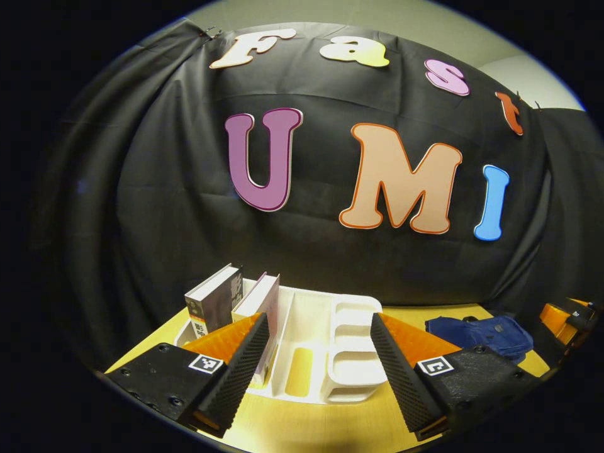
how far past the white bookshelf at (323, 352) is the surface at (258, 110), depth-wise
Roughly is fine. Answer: 0.07 m
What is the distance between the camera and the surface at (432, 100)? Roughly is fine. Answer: 0.38 m
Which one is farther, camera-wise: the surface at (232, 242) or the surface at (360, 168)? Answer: the surface at (232, 242)
